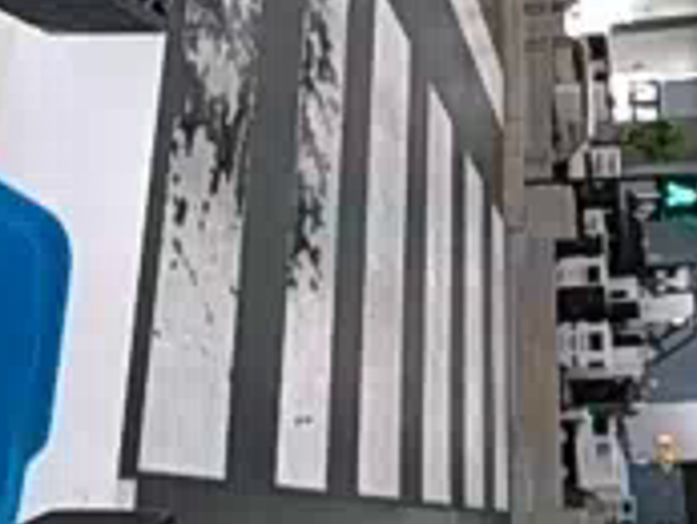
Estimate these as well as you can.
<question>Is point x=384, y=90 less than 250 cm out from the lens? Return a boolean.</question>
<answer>False</answer>
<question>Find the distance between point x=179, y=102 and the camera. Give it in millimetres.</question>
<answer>Close to 2293 mm.</answer>
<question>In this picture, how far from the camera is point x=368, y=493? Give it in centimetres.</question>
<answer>About 347.0 cm from the camera.</answer>
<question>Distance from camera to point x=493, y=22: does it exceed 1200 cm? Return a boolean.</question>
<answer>False</answer>
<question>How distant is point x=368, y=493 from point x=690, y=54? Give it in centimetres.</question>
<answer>Roughly 671.5 cm in a straight line.</answer>
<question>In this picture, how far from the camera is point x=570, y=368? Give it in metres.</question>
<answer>About 9.342 m.</answer>
